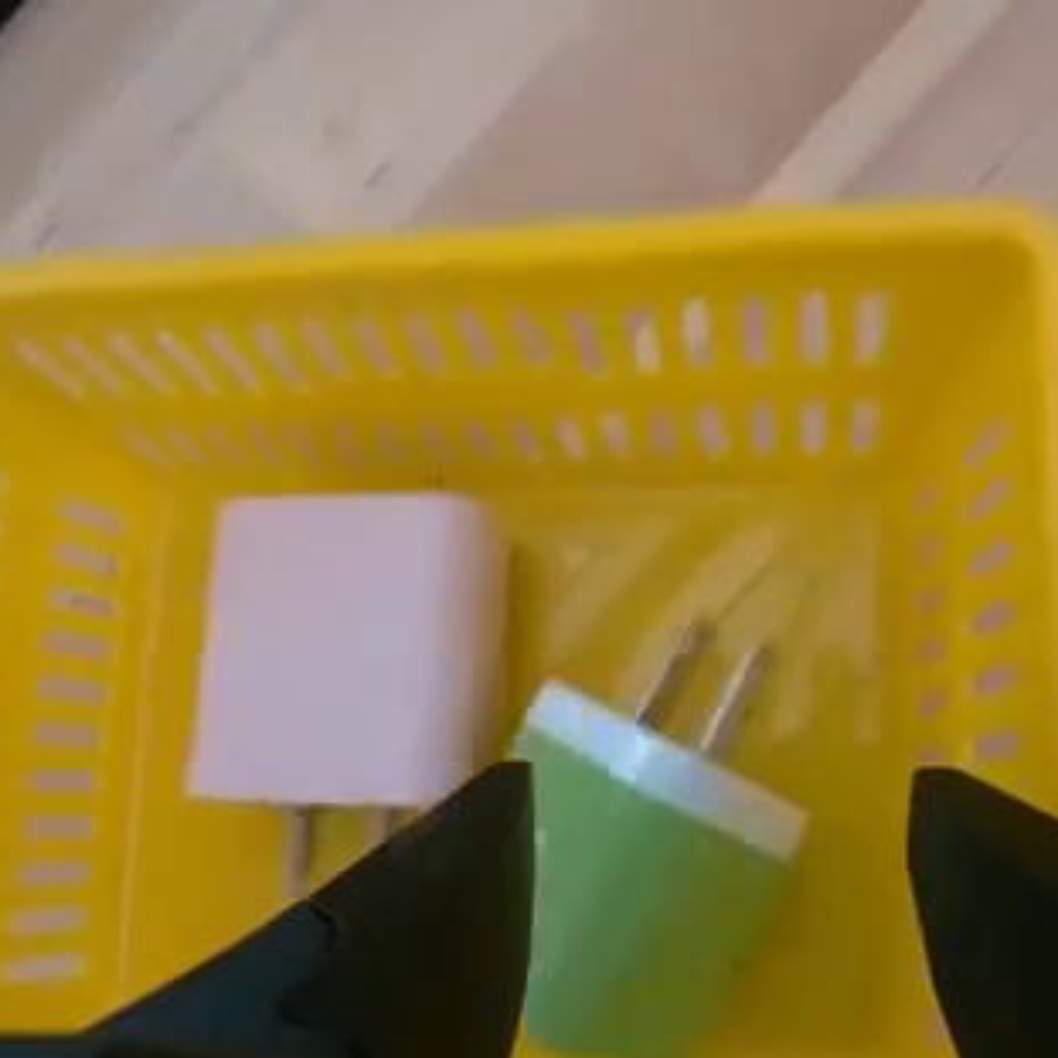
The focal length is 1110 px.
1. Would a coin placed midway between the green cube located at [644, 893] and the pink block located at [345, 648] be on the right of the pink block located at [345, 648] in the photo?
yes
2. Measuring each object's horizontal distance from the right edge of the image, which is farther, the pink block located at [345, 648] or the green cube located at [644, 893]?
the pink block
